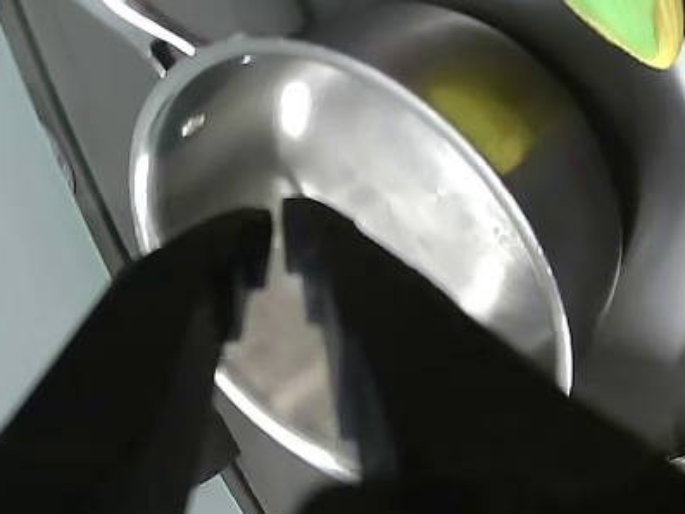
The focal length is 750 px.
Which has the larger distance to the camera, the spot at x=439, y=187 or the spot at x=528, y=128?
Answer:
spot at x=439, y=187
What's the camera's distance to the spot at x=444, y=190? Measure in millimeters. Leave out the unit.
Answer:
361
Ranking the pan at x=356, y=171 and the spot at x=28, y=144 by distance from the camera, which comes out farther?
Answer:
spot at x=28, y=144
depth of the spot at x=558, y=288
Measure in millimeters. Leave out the unit.
Answer:
223
Distance of the spot at x=43, y=37 from the lens? Measure in millimeters. Leave out the unit.
Answer:
489
Tell me the distance between the camera and the spot at x=35, y=206. Measure in millimeters. Leave out the unit.
Answer:
543
